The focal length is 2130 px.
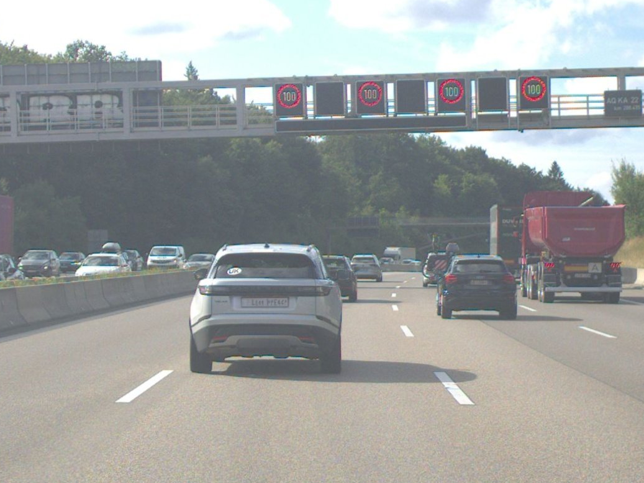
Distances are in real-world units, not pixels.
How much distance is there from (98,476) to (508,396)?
9062mm

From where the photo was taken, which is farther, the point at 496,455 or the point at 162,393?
the point at 162,393

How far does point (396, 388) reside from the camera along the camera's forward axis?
79.0 feet

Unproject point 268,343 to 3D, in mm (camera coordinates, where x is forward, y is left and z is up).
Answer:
(24782, 625, -1186)

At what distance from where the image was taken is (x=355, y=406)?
21.3m

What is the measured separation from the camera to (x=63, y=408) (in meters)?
20.7

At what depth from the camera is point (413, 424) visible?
62.8 feet

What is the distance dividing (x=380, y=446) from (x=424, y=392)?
659 cm

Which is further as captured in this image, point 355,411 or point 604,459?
point 355,411

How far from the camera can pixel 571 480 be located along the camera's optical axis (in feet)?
47.1

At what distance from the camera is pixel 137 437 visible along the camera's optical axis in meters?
17.5

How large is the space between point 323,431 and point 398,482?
401 cm

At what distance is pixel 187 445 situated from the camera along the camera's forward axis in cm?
1692

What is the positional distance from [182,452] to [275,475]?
1.72m

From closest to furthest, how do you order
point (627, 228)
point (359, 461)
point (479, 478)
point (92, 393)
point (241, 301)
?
point (479, 478)
point (359, 461)
point (92, 393)
point (241, 301)
point (627, 228)

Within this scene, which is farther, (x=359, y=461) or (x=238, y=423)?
(x=238, y=423)

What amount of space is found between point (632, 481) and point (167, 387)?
34.5 ft

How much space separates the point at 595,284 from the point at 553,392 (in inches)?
1650

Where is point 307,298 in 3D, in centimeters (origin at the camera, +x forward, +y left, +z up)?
(2482, 17, -66)

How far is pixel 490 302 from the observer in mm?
48528

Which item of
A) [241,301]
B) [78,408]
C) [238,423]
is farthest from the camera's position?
[241,301]

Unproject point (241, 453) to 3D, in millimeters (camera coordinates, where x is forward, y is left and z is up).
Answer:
(16242, 614, -1610)

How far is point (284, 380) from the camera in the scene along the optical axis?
25375 mm
